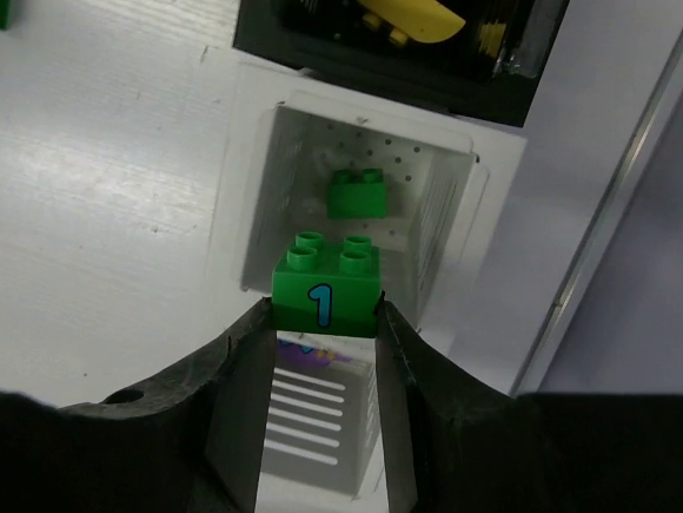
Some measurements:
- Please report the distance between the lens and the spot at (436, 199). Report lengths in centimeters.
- Approximately 22.9cm.
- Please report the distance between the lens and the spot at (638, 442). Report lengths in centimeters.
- Approximately 3.2cm.
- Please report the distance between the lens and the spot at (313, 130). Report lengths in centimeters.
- Approximately 26.8cm.
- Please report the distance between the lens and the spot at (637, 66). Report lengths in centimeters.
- Approximately 27.2cm.
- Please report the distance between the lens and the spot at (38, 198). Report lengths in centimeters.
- Approximately 31.9cm.
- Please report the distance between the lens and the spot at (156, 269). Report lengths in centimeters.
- Approximately 33.2cm.
